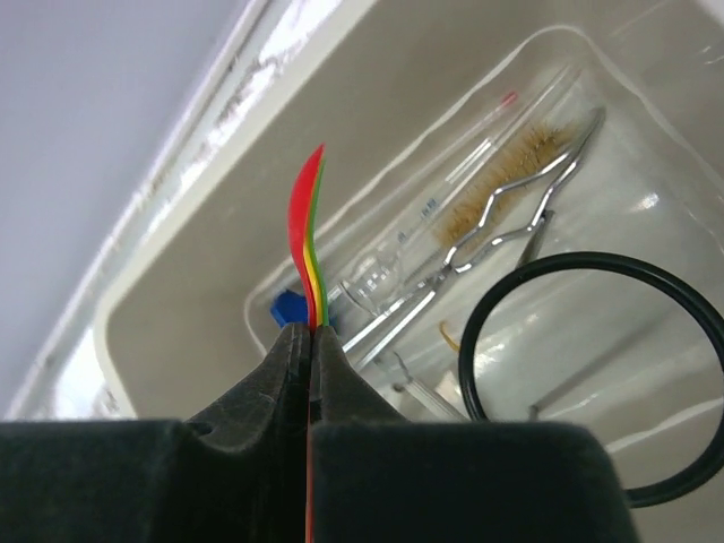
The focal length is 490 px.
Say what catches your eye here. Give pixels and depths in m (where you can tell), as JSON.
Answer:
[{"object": "brush", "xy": [507, 175], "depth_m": 0.278}, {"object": "stick", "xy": [310, 226]}, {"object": "ring", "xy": [595, 259]}]

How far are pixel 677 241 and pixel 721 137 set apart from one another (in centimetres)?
6.4

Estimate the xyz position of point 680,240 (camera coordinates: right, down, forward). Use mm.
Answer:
(157, -15, 252)

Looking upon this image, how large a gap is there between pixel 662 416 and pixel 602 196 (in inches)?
4.68

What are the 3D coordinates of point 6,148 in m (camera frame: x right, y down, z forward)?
(-0.257, -0.089, 0.336)

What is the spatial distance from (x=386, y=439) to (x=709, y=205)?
272 millimetres

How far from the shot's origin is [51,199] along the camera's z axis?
0.396 m

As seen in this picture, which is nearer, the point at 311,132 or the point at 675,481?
the point at 675,481

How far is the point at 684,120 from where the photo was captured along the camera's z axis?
0.712 feet

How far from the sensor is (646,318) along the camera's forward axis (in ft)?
0.858

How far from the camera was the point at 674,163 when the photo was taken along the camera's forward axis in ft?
0.812

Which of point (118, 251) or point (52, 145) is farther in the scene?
point (118, 251)

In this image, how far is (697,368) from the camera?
0.254 metres

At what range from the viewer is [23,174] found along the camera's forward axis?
14.20 inches

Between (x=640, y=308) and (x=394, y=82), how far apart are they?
17.2 cm

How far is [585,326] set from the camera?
27.4 cm

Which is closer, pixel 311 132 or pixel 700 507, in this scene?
pixel 700 507

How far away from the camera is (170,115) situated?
1.354 feet
